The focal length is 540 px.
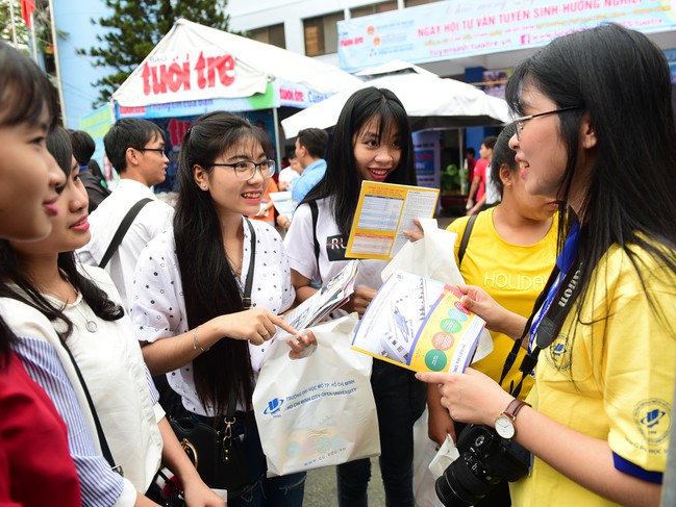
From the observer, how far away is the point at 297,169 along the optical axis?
7.62 metres

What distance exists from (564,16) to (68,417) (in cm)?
1168

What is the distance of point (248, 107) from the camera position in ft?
25.2

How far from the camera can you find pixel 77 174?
1.53 metres

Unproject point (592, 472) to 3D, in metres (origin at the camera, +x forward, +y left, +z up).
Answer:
(0.99, -0.47, -0.40)

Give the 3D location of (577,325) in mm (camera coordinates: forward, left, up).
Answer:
(1044, -462, -139)

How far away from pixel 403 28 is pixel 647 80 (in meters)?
12.7

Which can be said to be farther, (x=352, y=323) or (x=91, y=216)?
(x=91, y=216)

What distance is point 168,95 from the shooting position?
8513 millimetres

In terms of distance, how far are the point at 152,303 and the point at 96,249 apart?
1189 millimetres

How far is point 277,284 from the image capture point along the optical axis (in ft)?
6.32

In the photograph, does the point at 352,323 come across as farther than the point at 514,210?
No

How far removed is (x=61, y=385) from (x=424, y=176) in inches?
485

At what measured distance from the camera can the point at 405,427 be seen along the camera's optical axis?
2.15 m

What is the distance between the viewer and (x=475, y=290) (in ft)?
5.30

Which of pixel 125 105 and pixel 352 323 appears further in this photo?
pixel 125 105

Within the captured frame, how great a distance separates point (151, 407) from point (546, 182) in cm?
107

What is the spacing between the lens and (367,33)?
43.6 ft

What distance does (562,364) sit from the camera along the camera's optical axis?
1.09m

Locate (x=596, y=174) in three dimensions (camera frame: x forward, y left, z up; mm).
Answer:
(1086, -519, 159)

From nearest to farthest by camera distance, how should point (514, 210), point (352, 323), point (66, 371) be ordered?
point (66, 371), point (352, 323), point (514, 210)

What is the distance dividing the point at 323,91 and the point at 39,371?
8.33 meters

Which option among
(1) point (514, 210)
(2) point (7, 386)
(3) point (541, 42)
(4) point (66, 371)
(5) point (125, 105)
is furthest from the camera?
(3) point (541, 42)
